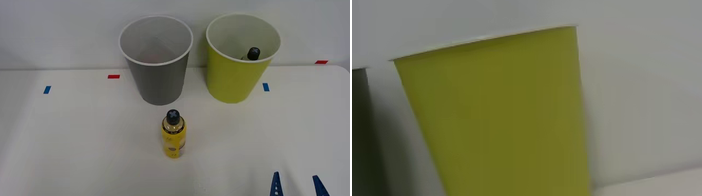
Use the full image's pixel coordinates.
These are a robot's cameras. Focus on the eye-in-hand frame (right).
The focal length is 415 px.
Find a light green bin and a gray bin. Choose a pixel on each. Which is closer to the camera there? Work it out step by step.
Light green bin: at (504, 142), depth ≈ 40.7 cm
Gray bin: at (354, 184), depth ≈ 44.8 cm
Compare the depths: 40.7 < 44.8
Closer: light green bin
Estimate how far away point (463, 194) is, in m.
0.437
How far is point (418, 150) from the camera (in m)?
0.588
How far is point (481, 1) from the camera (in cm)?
53.1
